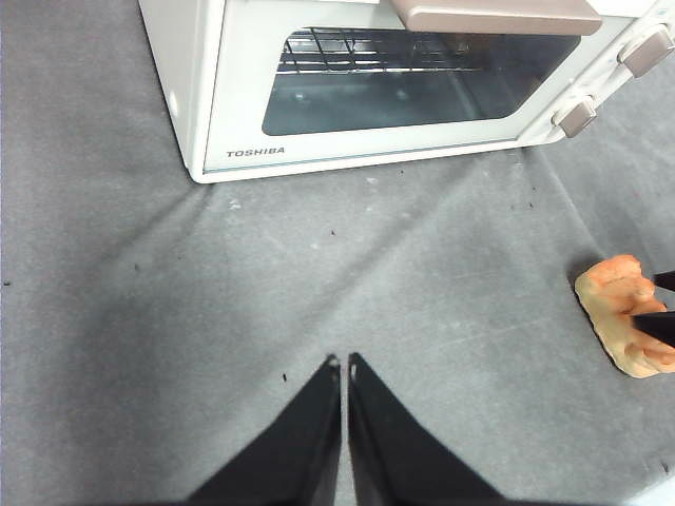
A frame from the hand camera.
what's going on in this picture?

a white toaster oven sits on a grey surface, with a piece of bread or pastry at the right by some dark gripper tips and another dark gripper at the bottom.

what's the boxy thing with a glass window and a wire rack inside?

a toaster oven

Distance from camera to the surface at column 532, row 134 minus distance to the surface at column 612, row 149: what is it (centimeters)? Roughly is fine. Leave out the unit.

-11

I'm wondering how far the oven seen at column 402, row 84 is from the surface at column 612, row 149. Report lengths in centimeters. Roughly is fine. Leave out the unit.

29

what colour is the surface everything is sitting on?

it's grey.

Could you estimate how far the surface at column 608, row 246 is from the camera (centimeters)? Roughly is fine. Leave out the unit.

49

